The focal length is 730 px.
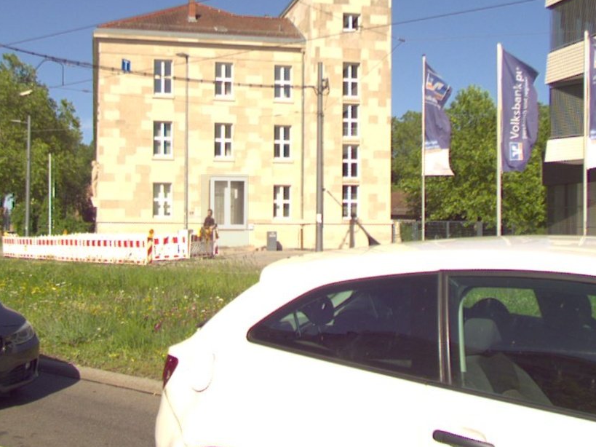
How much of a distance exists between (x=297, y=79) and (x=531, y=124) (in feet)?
72.2

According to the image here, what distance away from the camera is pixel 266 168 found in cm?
4319

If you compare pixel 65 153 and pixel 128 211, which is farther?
pixel 65 153

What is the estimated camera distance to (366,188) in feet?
142

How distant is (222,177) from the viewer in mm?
42429

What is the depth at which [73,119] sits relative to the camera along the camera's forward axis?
66.3 meters

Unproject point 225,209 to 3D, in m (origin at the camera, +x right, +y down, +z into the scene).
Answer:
(-4.36, -0.81, 42.88)

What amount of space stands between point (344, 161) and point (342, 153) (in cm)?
744

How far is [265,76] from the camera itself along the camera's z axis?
43.3 m

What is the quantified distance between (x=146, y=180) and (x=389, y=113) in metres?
14.8

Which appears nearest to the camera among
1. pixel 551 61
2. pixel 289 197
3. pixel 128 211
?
pixel 551 61

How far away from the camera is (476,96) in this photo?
7051 cm

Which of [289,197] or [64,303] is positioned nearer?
[64,303]

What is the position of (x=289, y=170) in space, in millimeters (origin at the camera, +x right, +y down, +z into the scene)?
(-644, -3071, 43634)

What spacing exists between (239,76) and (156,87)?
6.32 m

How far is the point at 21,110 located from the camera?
202 ft

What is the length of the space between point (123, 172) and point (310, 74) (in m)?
12.2

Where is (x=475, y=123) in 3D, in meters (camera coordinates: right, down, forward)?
(16.11, -9.00, 69.13)

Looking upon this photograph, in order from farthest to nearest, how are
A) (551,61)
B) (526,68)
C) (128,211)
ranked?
(128,211) > (551,61) > (526,68)

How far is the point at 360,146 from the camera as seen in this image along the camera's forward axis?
43.3m

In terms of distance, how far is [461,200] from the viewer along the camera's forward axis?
2693 inches

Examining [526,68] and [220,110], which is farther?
[220,110]

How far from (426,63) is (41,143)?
48.5 meters
